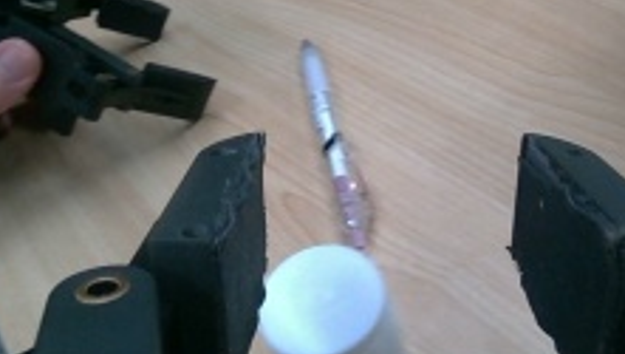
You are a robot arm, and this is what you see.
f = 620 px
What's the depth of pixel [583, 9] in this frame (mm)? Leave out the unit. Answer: 304
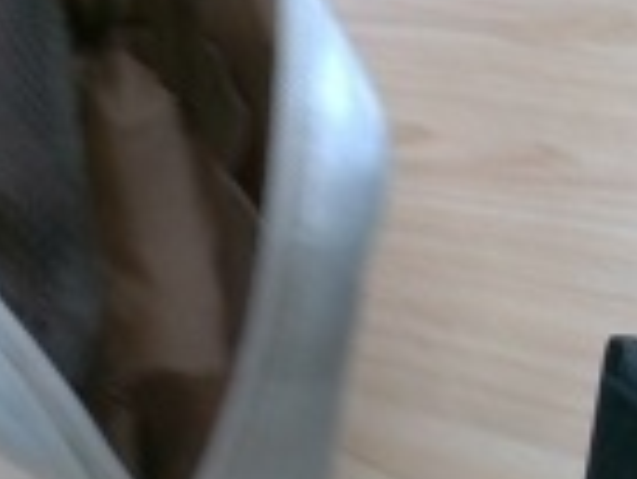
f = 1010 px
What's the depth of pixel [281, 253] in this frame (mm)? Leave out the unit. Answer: 152
